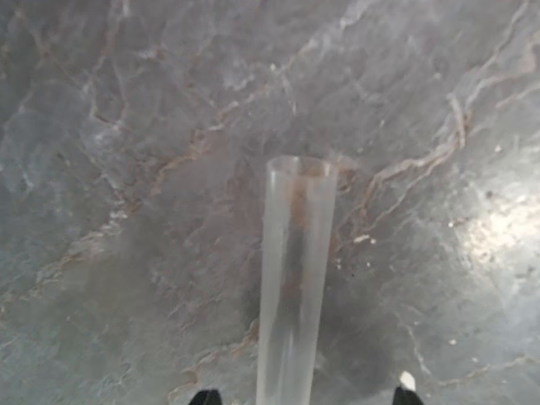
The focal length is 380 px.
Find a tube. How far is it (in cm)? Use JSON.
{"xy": [302, 179], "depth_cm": 9.0}
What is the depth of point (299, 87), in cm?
8.4
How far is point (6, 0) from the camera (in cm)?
8.7
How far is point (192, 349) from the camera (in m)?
0.115
